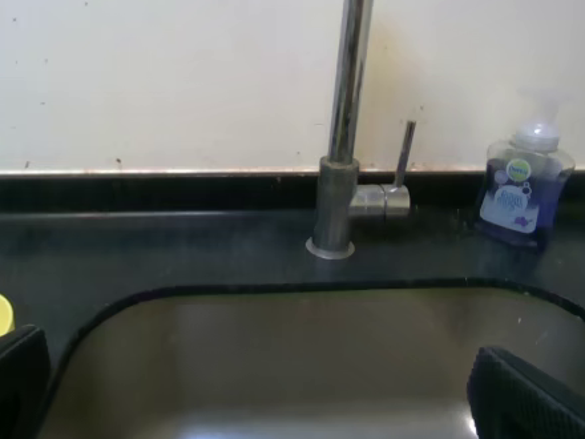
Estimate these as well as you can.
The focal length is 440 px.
### How far does the TCP still need to travel forward to reach the level of the faucet at (347, 97)?
approximately 0.292 metres

### Tell me the sideways distance I'd have to cover to line up with the faucet at (347, 97).
right by 0.053 metres

### how far ahead of the gripper tips is the soap bottle at (525, 184) along its axis
approximately 0.307 metres

### If the gripper were to line up with the soap bottle at (525, 184), would it shift left or right?
right

